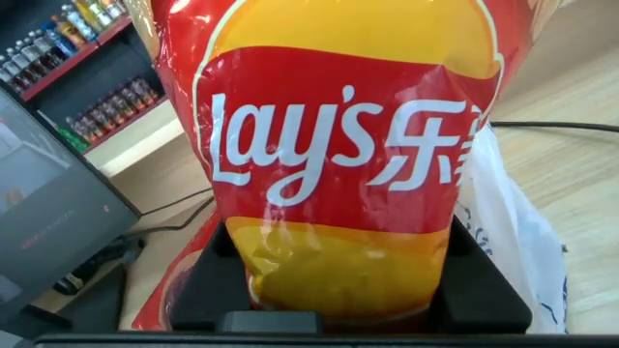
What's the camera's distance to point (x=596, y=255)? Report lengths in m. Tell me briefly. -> In camera coordinates, point (x=596, y=255) has a depth of 0.229 meters.
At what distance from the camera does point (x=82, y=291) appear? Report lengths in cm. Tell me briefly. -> The camera sees point (x=82, y=291) at a depth of 58.5 centimeters.
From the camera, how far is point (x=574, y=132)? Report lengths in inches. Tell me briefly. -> The z-distance from the camera to point (x=574, y=132) is 12.4 inches.
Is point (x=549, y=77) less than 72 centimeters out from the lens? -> Yes.
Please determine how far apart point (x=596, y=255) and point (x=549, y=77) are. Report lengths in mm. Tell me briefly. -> The Euclidean distance from point (x=596, y=255) to point (x=549, y=77) measures 253 millimeters.
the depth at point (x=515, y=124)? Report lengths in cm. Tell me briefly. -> In this image, the depth of point (x=515, y=124) is roughly 36.0 centimeters.
